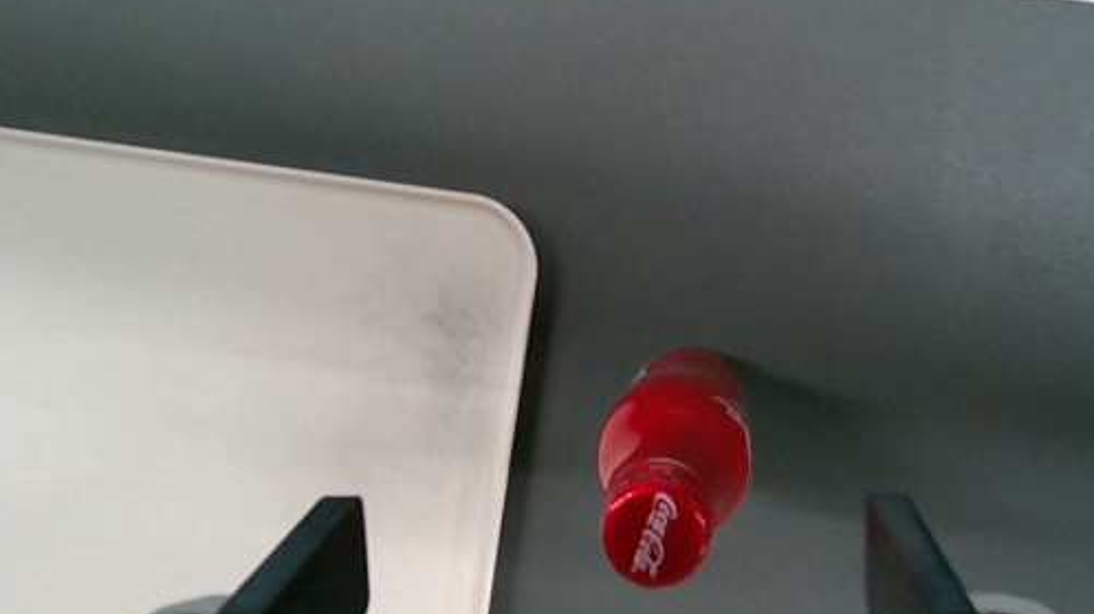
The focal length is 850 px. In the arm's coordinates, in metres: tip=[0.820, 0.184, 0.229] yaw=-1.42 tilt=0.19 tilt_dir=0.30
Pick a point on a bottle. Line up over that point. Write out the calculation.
Bottle: at (672, 465)
Going straight down, the gripper lands at: (640, 415)
Gap right in the image: about 0.011 m
Gap up in the image: about -0.007 m
Image right, in the arm's axes = (cos(yaw), sin(yaw)) = (cos(-1.42), sin(-1.42)) = (0.150, -0.989)
Image up, in the arm's axes = (-sin(yaw), cos(yaw)) = (0.989, 0.150)
Move = gap right * image right + gap up * image up = 0.011 * (0.150, -0.989) + (-0.007) * (0.989, 0.150) = (-0.005, -0.012) m
Target = tip + move = (0.820, 0.184) + (-0.005, -0.012) = (0.815, 0.172) m
Distance to move = sqrt((-0.005)^2 + (-0.012)^2) = 0.013 m
Lined up before the move (within 0.02 m)? 0.013 < 0.02, so yes
